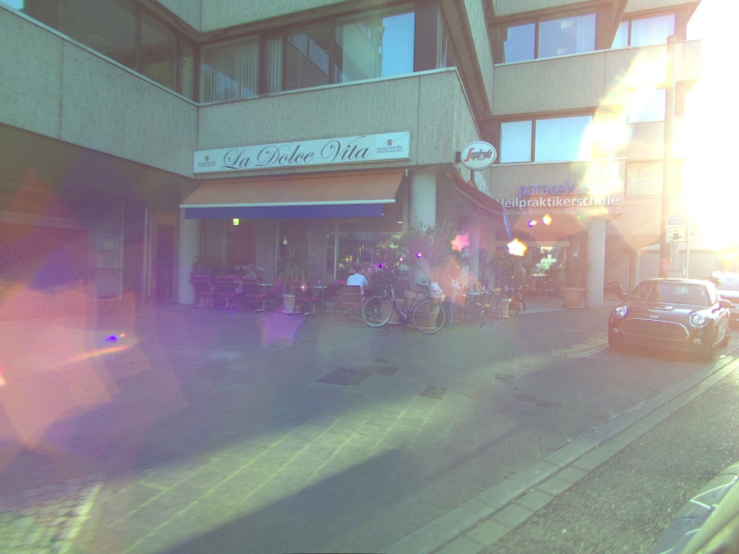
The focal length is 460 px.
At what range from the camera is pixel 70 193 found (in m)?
12.0

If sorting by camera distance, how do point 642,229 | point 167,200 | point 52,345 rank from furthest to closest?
1. point 642,229
2. point 167,200
3. point 52,345

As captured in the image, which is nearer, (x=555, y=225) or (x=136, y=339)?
(x=136, y=339)

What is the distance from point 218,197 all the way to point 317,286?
3.44 m

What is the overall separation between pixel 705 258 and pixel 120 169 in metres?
41.3

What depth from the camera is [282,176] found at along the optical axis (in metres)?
11.7

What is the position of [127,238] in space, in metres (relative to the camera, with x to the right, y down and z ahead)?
(-7.54, -1.14, 13.74)

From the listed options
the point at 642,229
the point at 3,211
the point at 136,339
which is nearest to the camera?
the point at 136,339

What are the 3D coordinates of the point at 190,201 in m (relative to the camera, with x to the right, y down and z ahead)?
(-4.69, -1.90, 11.67)

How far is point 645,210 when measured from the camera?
25.7 m

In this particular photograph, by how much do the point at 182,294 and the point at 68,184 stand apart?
162 inches

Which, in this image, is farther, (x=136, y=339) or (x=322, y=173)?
(x=322, y=173)

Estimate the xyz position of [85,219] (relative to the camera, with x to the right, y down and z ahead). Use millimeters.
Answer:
(-8026, -1545, 12369)

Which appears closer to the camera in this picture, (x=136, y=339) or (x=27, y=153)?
(x=136, y=339)

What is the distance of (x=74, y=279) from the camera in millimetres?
14253

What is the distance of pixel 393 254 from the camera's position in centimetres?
1058

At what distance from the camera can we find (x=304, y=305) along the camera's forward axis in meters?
11.3

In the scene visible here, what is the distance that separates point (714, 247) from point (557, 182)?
26941mm

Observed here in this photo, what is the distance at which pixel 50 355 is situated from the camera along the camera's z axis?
18.8 ft

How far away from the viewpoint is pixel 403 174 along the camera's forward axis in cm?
1163

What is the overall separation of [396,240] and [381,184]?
124 cm

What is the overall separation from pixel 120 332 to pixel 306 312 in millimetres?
4601

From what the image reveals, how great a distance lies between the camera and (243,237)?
19.0 meters
